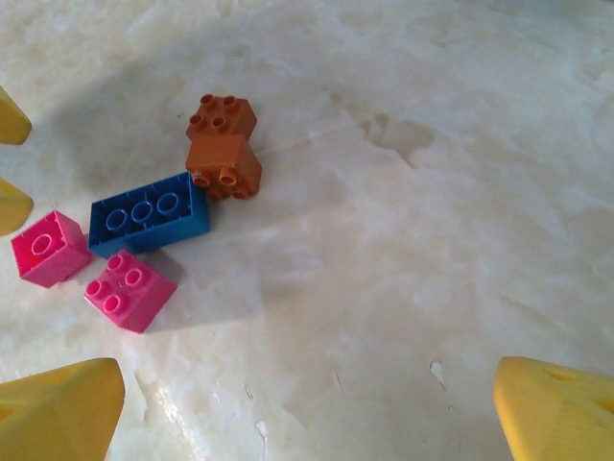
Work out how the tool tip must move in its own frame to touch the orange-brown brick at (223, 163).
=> Go 4cm left, 2cm up and 13cm forward.
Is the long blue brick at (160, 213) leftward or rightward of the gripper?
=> My answer: left.
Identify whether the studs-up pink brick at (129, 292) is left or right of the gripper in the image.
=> Looks like left.
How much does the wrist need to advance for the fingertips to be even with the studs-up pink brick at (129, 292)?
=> 9cm or so.
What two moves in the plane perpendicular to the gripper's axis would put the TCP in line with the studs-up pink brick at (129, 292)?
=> The gripper should go 9cm left and 4cm down.
